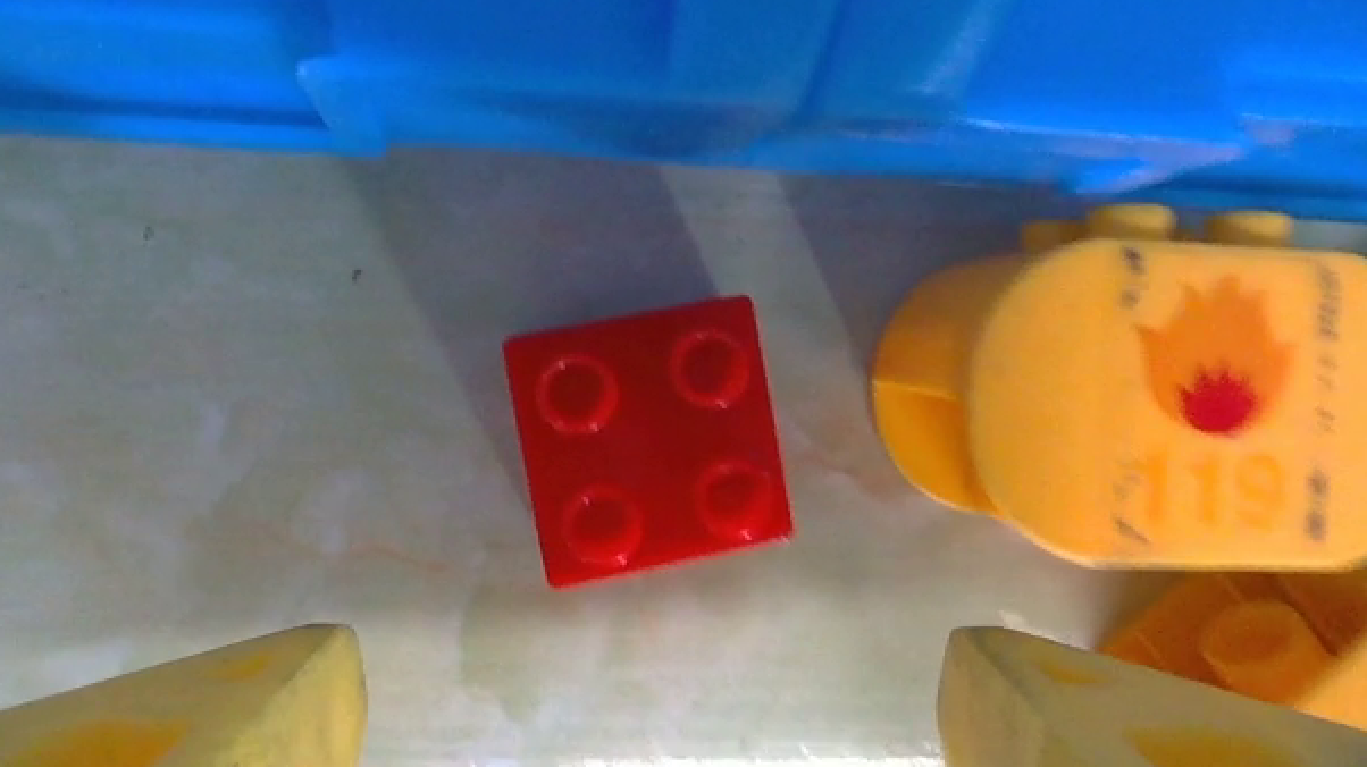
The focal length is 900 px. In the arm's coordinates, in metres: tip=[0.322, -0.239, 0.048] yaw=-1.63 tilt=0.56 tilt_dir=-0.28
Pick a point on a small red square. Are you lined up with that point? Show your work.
Small red square: pixel (643, 411)
Spot straight below the gripper: (637, 587)
Gap right in the image: about 0.000 m
Gap up in the image: about 0.022 m
Image right, in the arm's axes = (cos(yaw), sin(yaw)) = (cos(-1.63), sin(-1.63)) = (-0.059, -0.998)
Image up, in the arm's axes = (-sin(yaw), cos(yaw)) = (0.998, -0.059)
Move = gap right * image right + gap up * image up = 0.000 * (-0.059, -0.998) + 0.022 * (0.998, -0.059) = (0.022, -0.001) m
Target = tip + move = (0.322, -0.239) + (0.022, -0.001) = (0.344, -0.240) m
Length of the move = sqrt(0.022^2 + (-0.001)^2) = 0.022 m
Lined up (within 0.02 m)? 0.022 >= 0.02, so no
